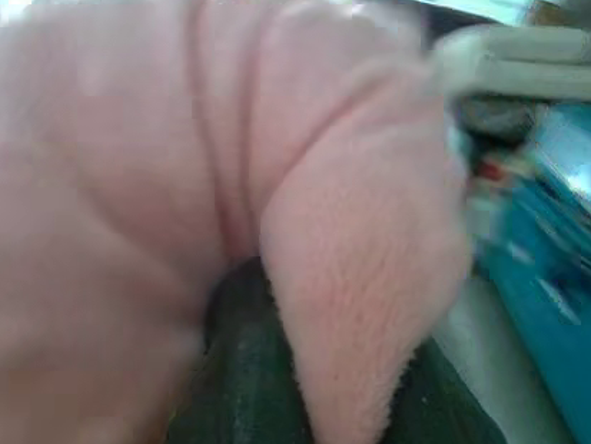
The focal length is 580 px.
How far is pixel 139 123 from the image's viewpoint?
96 mm

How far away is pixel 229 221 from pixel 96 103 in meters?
0.031

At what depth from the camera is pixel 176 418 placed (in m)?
0.061

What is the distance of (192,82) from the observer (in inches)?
3.82

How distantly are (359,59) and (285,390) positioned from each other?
0.174ft

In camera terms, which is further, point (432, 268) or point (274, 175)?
point (274, 175)

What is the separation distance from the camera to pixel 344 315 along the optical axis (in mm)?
65

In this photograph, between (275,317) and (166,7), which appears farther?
(166,7)

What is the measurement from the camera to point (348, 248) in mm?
70

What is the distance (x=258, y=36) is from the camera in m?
0.097

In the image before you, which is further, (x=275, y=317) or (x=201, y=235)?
(x=201, y=235)

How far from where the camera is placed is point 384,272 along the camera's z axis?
0.219 feet

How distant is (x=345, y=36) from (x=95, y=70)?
0.042 meters

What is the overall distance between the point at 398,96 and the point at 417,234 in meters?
0.025

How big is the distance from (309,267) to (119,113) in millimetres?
46

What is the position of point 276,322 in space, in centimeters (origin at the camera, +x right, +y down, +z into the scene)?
(-0.2, 1.2, 7.0)

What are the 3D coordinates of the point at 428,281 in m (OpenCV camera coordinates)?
(0.015, 0.007, 0.067)

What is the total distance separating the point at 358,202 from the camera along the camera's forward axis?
72 mm

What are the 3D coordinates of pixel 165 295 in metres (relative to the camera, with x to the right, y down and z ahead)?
(-0.020, 0.011, 0.087)

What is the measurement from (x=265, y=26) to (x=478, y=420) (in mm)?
69

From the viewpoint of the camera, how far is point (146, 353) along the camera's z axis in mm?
82
